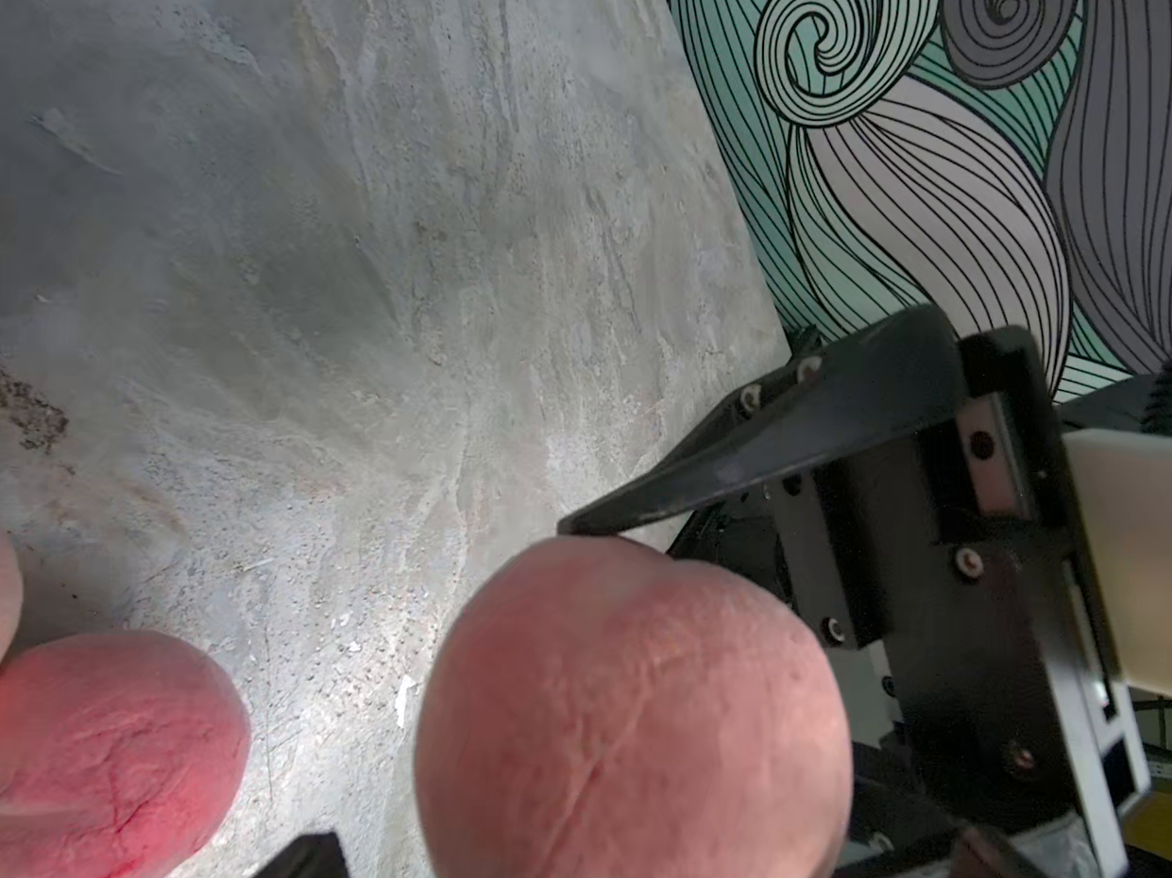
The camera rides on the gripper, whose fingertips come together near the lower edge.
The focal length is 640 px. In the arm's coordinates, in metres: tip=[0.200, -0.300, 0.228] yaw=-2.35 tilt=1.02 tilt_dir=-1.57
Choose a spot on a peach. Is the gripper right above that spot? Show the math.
Peach: at (636, 765)
Going straight down, the gripper lands at: (193, 713)
Offset right in the image: about -0.007 m (as if seen from straight overhead; perspective puts the point's pixel right of the landing spot)
Offset up in the image: about 0.014 m (as if seen from straight overhead; perspective puts the point's pixel below the landing spot)
Image right, in the arm's axes = (cos(yaw), sin(yaw)) = (cos(-2.35), sin(-2.35)) = (-0.703, -0.711)
Image up, in the arm's axes = (-sin(yaw), cos(yaw)) = (0.711, -0.703)
Move = offset right * image right + offset up * image up = -0.007 * (-0.703, -0.711) + 0.014 * (0.711, -0.703) = (0.015, -0.005) m
New position = tip + move = (0.200, -0.300) + (0.015, -0.005) = (0.215, -0.305) m
Length of the move = sqrt(0.015^2 + (-0.005)^2) = 0.016 m
Lined up (within 0.02 m)? 0.016 < 0.02, so yes
